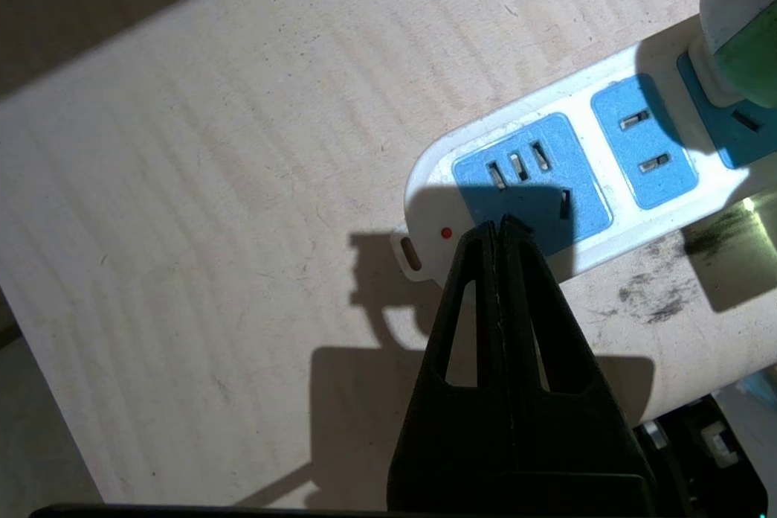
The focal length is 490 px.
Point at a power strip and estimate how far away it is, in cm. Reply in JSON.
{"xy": [610, 158], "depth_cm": 13.4}
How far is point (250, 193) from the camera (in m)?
0.178
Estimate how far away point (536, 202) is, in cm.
13.7
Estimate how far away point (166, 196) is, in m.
0.179
